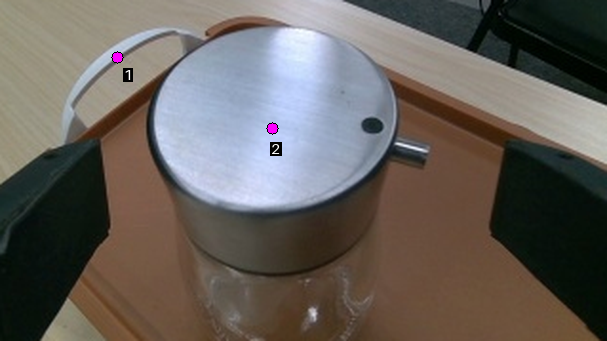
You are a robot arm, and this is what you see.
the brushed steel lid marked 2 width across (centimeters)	4
